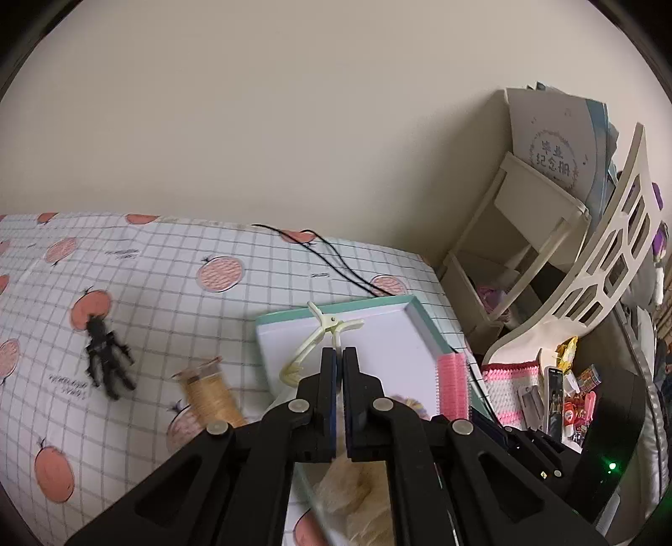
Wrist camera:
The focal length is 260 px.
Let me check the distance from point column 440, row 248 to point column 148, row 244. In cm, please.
58.7 cm or so.
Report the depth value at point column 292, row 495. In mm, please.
I'd say 174 mm.
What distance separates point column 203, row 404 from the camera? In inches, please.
7.4 in from the camera.
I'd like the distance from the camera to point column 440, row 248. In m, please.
Maybe 0.561 m.
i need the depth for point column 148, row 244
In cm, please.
The camera is 31.7 cm from point column 148, row 244.
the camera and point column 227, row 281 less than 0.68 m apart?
Yes
